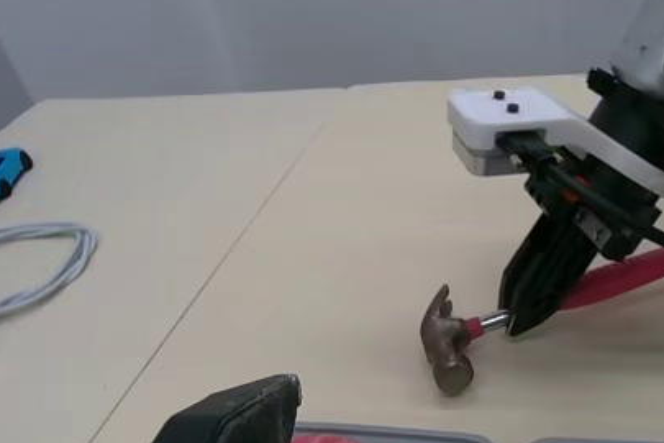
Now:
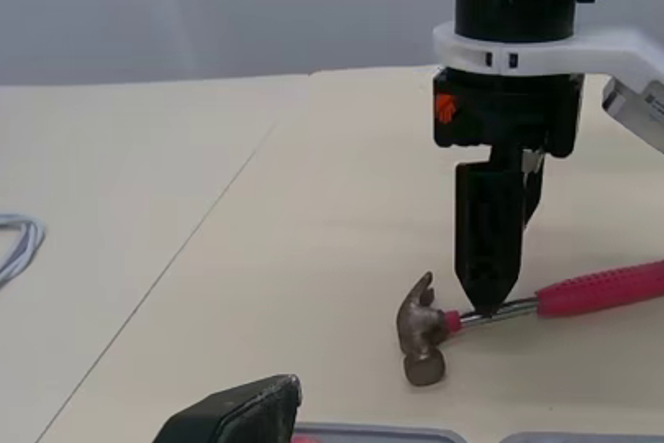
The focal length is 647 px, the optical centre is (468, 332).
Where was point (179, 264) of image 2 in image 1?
[223, 272]
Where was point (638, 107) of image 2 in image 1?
moved
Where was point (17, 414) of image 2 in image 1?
[75, 411]
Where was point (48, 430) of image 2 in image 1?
[103, 427]
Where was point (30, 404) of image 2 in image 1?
[87, 402]
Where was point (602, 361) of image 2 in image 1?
[626, 371]
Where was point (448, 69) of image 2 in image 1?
moved
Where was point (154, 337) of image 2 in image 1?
[201, 341]
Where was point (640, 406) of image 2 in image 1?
[661, 414]
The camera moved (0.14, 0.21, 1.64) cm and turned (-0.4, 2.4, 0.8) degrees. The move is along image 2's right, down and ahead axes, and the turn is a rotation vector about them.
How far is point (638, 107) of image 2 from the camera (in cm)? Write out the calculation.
In image 1: it moved, so can't triangulate
Estimated depth ≈ 25.7 cm
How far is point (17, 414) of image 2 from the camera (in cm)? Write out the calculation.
In image 1: (75, 411)
Lens distortion: too large to triangulate
Estimated depth ≈ 34.0 cm
